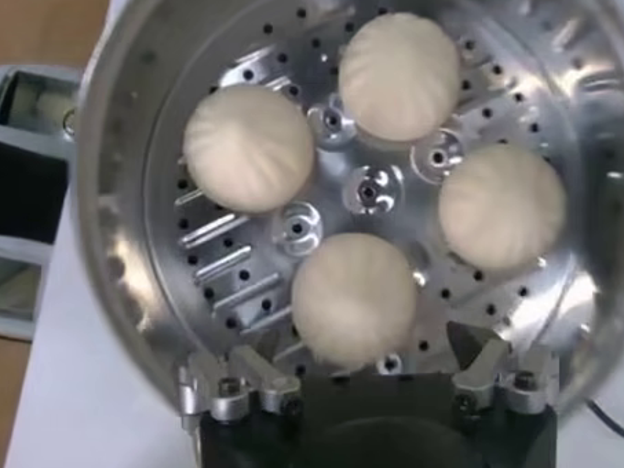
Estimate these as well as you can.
Operator: Camera-to-surface at (608, 21) range (cm)?
Robot: 21.8
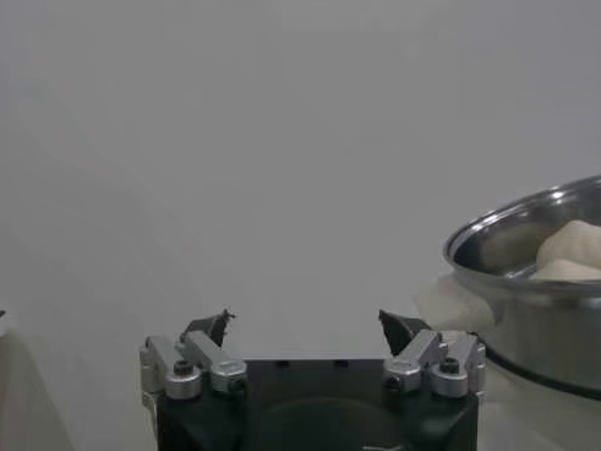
Operator: Camera-to-surface at (397, 227) range (cm)?
Robot: 59.1
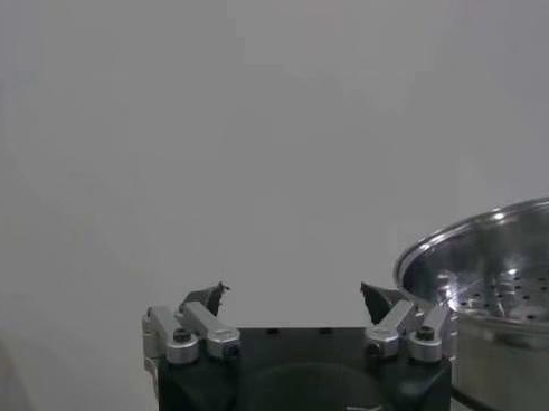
Operator: Camera-to-surface at (186, 247) range (cm)?
Robot: 57.7
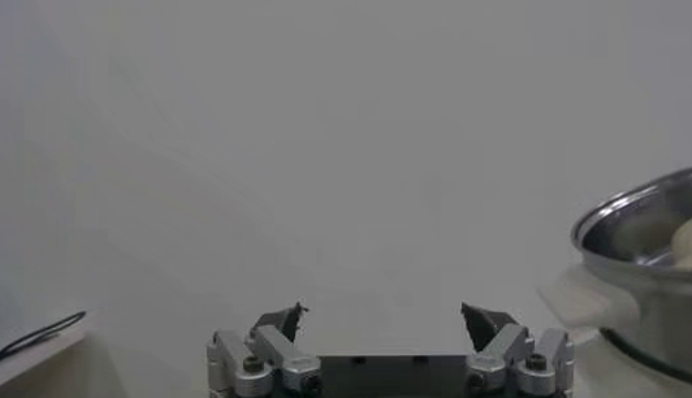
Operator: Camera-to-surface at (394, 319) range (cm)?
Robot: 59.9
